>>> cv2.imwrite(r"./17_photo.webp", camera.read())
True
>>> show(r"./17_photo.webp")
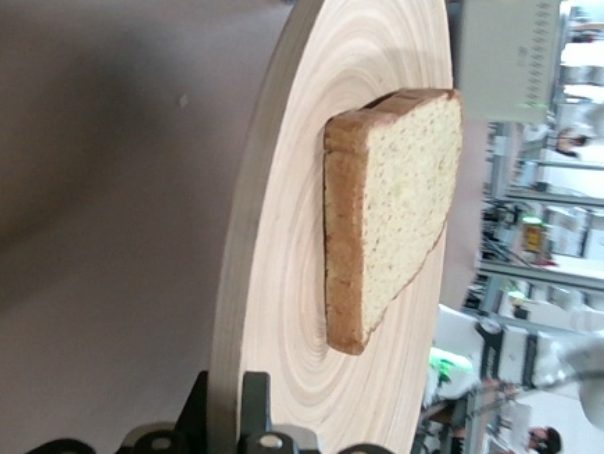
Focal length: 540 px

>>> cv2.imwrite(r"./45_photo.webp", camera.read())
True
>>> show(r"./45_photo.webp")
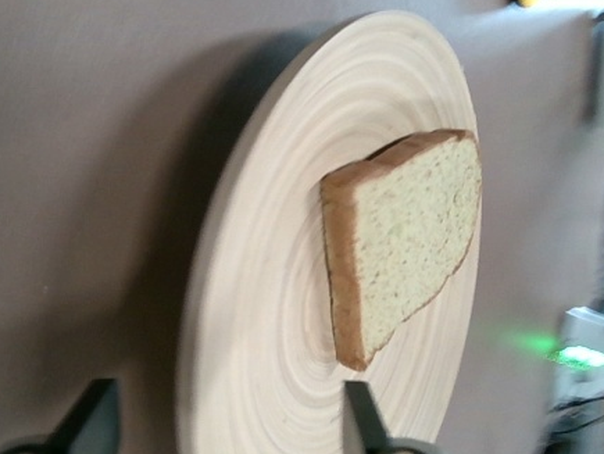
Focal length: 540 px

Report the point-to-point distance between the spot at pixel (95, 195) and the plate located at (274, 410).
~141 millimeters
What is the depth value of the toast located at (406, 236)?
~316 millimeters
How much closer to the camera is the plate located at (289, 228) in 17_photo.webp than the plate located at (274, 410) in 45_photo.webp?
59 millimeters
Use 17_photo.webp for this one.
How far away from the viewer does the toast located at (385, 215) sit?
~254 millimeters
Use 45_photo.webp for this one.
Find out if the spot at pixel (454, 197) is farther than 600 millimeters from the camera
No
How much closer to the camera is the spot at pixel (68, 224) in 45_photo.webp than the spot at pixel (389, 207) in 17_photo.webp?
82 millimeters
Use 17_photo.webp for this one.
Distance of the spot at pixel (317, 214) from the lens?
~228 millimeters
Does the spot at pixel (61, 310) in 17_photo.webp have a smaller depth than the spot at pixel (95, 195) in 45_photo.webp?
No
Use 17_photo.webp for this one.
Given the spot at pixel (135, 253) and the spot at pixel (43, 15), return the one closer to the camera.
The spot at pixel (43, 15)
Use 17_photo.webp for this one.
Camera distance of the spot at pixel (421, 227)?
~305 millimeters
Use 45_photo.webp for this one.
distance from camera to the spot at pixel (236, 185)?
~176 millimeters
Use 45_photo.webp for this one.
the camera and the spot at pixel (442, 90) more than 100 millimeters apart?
Yes
